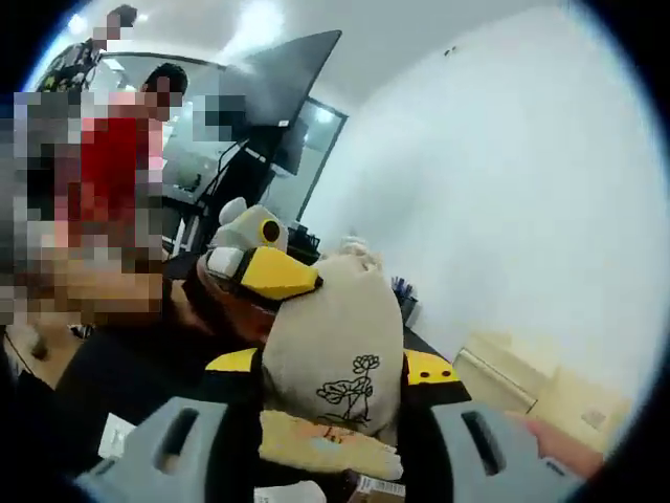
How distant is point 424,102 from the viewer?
966mm

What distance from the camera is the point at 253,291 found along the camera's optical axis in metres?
0.106

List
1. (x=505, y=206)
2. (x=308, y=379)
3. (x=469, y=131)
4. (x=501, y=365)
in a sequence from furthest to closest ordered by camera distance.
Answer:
(x=469, y=131) → (x=505, y=206) → (x=501, y=365) → (x=308, y=379)

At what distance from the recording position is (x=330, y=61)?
1.480 meters

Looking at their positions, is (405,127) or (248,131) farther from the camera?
(405,127)

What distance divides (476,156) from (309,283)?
30.74 inches

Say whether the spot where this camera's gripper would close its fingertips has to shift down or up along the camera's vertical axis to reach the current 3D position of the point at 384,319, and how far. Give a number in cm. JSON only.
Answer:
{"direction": "up", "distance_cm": 2.6}

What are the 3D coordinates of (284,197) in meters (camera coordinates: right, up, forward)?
(-0.554, 0.600, 2.387)

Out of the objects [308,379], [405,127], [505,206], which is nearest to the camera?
[308,379]

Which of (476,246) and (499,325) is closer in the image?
(499,325)

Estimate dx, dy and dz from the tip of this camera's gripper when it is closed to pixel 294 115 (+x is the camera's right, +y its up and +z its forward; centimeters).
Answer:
(-10.0, 36.3, 30.3)

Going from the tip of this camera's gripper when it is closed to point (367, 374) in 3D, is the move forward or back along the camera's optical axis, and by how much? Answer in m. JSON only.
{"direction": "back", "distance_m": 0.046}

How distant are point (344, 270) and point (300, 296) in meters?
0.023

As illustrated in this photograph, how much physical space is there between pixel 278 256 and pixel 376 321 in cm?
5.5

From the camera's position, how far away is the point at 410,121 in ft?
3.431

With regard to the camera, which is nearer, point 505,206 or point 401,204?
point 505,206

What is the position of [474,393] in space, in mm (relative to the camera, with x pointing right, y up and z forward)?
(166, -168, 180)

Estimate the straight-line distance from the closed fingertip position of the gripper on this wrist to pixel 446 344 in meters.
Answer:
0.520

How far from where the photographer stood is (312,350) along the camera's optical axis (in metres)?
0.086

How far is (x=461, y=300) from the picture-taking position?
1.704ft

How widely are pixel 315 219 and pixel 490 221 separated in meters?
1.589

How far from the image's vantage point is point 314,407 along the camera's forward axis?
0.078 m

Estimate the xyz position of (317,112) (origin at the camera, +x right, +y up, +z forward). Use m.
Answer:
(-0.187, 1.615, 2.217)

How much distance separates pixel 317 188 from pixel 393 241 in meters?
1.584

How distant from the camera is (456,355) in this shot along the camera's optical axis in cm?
22.5

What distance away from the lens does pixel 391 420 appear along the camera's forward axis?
0.236 feet

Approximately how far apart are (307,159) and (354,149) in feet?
2.619
